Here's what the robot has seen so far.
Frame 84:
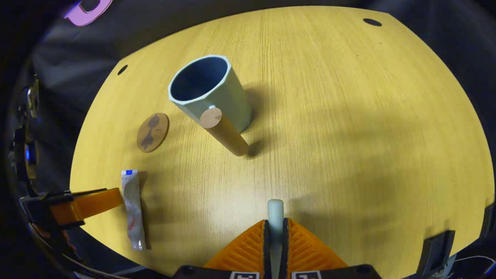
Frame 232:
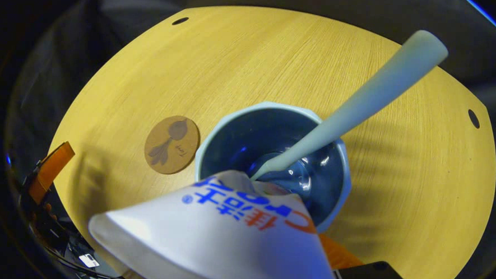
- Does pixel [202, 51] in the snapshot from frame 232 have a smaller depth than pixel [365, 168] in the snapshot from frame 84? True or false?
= false
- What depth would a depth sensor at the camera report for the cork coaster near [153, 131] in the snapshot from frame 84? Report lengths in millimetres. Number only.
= 305
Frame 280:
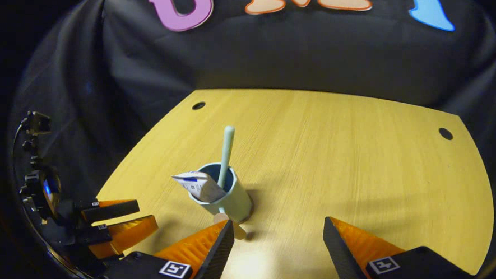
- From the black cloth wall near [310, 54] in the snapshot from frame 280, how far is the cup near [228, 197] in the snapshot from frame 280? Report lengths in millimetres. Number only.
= 497
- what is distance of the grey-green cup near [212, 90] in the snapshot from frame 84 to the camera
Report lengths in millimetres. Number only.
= 166
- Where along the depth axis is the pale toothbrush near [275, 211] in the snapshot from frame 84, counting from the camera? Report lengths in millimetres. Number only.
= 131
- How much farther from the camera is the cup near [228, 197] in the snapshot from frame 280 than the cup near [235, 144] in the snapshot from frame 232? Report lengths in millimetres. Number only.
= 93
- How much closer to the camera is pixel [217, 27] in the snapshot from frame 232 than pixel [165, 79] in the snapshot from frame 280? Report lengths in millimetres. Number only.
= 373
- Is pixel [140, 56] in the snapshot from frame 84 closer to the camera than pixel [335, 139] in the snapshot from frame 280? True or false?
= false
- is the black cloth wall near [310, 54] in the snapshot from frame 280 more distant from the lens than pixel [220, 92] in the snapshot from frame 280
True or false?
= false
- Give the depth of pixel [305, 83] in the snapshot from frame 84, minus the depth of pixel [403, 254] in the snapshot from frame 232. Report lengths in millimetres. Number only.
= 153
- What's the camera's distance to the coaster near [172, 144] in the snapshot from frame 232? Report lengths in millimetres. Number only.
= 217
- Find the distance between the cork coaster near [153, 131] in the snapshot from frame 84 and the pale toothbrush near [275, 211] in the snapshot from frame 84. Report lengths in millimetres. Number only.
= 278
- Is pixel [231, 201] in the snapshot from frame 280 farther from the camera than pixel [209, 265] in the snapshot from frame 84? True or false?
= true
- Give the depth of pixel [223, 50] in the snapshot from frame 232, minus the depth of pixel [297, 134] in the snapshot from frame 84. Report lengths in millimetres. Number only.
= 59
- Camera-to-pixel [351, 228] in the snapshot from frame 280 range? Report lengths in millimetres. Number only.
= 102
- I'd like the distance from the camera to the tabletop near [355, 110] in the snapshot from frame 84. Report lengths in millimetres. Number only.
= 215
